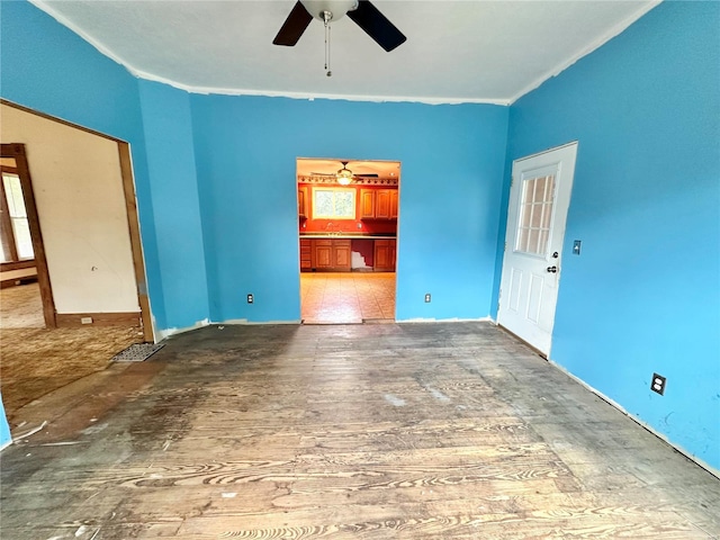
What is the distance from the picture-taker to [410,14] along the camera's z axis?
186cm

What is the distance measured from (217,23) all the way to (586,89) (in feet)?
9.31

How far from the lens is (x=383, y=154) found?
10.8ft

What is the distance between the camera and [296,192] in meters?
3.34

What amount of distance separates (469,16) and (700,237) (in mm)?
1920

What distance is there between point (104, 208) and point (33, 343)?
1595 millimetres

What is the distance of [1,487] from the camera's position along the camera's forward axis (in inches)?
55.2

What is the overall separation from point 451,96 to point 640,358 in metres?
2.94

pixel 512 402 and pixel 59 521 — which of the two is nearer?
pixel 59 521

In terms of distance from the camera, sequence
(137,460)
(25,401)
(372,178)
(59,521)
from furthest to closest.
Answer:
(372,178), (25,401), (137,460), (59,521)

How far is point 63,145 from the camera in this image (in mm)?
3174

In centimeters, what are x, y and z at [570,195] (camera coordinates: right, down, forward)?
(180, -64, 243)

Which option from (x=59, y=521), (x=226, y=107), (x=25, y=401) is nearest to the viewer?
(x=59, y=521)

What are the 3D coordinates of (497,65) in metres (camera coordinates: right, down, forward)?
(1.22, -1.80, 2.51)

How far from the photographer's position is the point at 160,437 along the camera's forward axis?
174cm

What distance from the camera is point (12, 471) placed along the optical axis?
1.49 metres

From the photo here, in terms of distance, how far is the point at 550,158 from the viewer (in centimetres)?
268

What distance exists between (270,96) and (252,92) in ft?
0.61

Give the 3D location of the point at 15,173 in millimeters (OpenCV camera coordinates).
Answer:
(-6488, -1810, 5344)

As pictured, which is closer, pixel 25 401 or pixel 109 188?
pixel 25 401

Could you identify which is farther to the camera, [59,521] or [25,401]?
[25,401]

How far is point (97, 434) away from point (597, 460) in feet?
9.78

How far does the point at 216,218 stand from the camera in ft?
10.8
